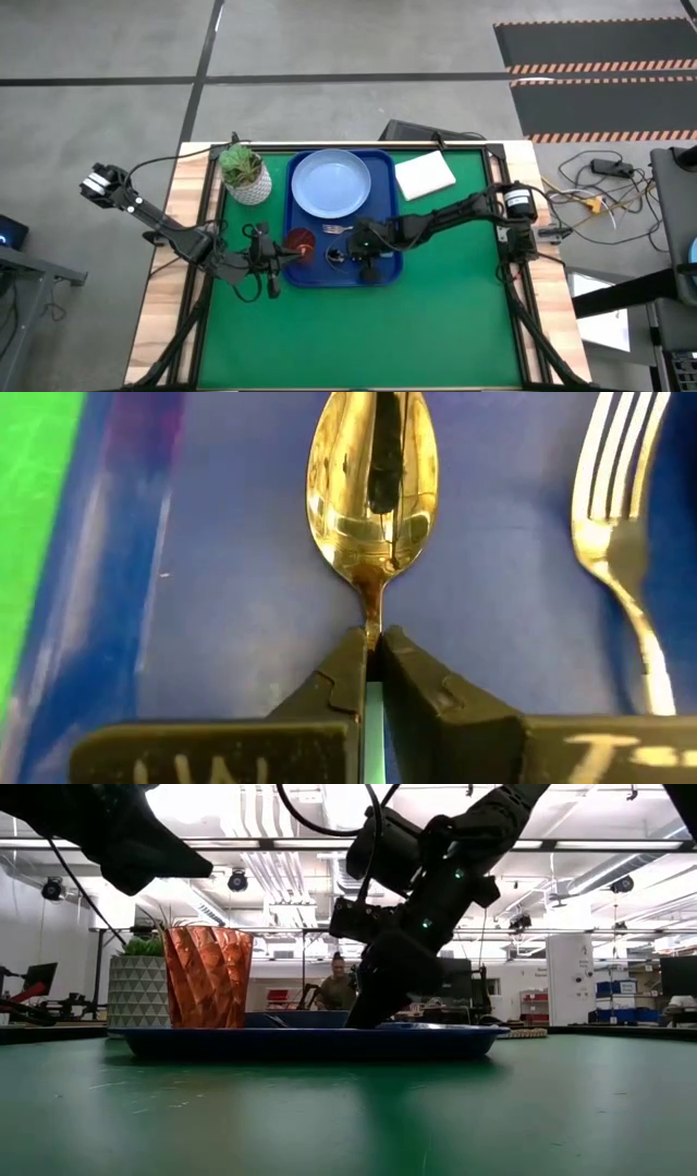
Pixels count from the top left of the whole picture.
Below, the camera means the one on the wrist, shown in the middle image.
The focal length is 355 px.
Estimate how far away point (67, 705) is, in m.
0.097
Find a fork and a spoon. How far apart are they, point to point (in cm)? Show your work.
Fork: at (621, 512), depth ≈ 12.1 cm
Spoon: at (374, 480), depth ≈ 10.7 cm
Gap across the image ≈ 8.7 cm
Depth gap = 12.1 − 10.7 = 1.4 cm
Distance = √(gap across the image² + depth gap²) = √(8.7² + 1.4²) = 8.8 cm
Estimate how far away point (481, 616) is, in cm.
11.3
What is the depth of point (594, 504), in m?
0.122
